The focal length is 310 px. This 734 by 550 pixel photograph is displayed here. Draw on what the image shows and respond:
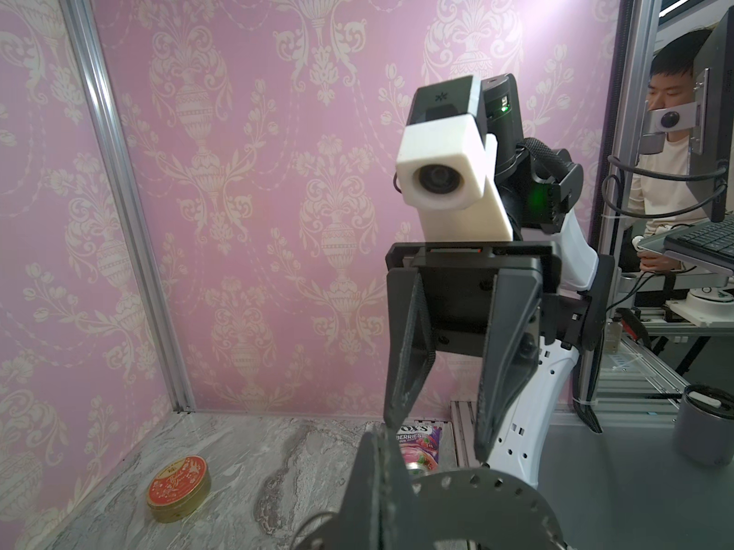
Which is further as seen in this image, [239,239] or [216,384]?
[216,384]

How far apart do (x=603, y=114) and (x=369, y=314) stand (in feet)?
1.924

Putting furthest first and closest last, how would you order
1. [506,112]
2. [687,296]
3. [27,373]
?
[687,296], [27,373], [506,112]

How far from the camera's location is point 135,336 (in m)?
0.758

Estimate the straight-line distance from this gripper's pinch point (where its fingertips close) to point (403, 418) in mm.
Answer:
60

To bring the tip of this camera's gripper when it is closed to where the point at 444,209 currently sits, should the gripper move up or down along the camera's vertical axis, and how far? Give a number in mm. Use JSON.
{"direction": "up", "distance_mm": 80}

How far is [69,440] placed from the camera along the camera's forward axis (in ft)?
2.048

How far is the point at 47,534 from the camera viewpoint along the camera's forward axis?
57.6 centimetres

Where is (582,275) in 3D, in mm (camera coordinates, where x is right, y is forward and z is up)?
(276, 381, -1)

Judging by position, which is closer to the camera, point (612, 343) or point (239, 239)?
point (239, 239)

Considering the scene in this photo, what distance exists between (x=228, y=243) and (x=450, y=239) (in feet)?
2.164

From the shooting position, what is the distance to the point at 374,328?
741 mm

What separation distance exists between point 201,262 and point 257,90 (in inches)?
15.20

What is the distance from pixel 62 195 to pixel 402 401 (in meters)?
0.771

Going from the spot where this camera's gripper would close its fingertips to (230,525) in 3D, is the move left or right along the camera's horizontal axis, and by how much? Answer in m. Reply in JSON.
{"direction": "left", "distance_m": 0.237}

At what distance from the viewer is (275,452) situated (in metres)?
0.683

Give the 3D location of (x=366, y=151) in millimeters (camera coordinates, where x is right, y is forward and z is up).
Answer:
(0, 622, 233)

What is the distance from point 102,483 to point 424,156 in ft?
2.908

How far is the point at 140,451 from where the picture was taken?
0.723m

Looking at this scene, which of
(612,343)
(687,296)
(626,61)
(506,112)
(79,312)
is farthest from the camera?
(687,296)

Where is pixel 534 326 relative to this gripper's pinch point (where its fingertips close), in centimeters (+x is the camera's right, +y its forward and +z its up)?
(8.7, 6.8, 2.4)

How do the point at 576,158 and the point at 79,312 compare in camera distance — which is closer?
the point at 576,158

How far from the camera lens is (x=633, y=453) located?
22.97 inches

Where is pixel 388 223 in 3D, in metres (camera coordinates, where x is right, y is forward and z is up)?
(0.047, 0.659, 0.103)

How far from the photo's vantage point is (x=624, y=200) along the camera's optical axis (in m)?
0.527

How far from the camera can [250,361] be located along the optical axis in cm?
82.6

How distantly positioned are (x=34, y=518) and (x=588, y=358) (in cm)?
109.0
